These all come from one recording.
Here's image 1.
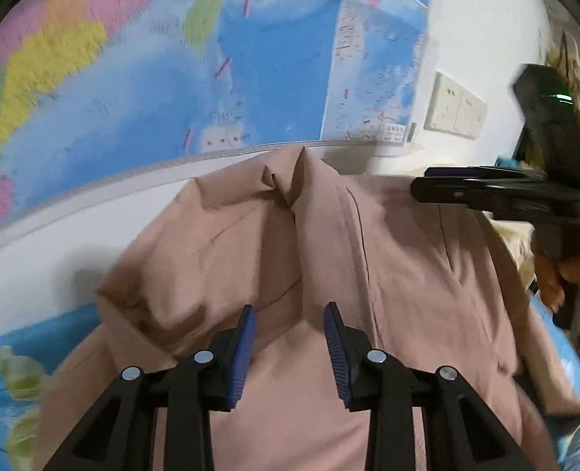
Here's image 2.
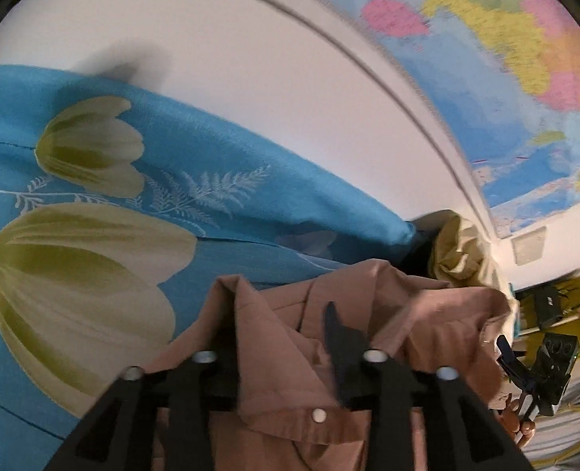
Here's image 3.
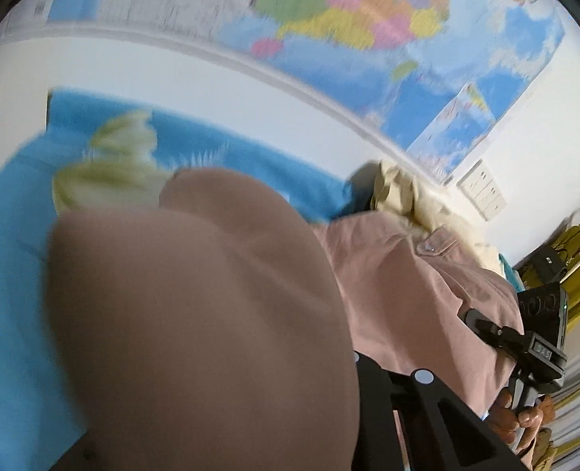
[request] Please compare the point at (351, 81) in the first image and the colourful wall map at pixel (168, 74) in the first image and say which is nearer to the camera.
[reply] colourful wall map at pixel (168, 74) in the first image
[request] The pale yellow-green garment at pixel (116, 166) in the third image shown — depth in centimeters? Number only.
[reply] 22.9
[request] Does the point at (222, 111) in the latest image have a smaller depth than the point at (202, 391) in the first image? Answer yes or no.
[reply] no
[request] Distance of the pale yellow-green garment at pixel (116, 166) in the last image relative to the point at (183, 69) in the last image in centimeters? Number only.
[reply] 14.6
